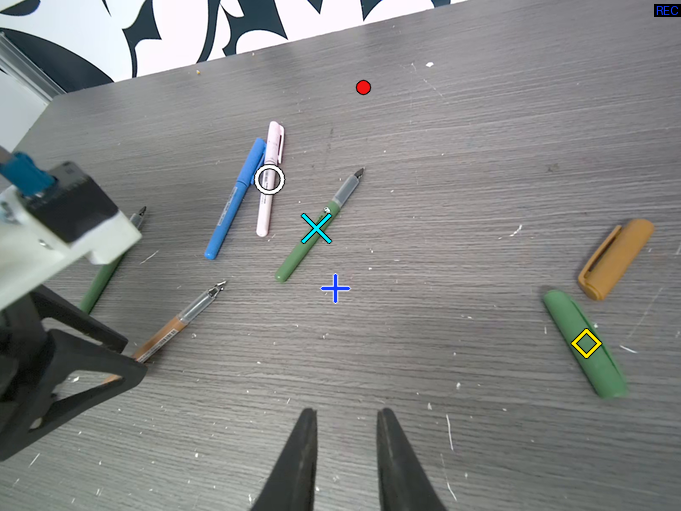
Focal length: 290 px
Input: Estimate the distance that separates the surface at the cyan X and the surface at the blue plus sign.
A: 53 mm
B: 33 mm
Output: A
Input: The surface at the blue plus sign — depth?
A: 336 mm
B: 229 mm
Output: B
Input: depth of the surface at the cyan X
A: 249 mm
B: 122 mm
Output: A
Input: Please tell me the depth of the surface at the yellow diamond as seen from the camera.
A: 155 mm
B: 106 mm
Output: A
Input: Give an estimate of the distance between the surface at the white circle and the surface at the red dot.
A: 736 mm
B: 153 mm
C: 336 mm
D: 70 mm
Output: B
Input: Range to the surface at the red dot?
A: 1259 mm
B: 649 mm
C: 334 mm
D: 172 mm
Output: C
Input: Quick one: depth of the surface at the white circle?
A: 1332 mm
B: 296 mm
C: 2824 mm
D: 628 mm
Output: B
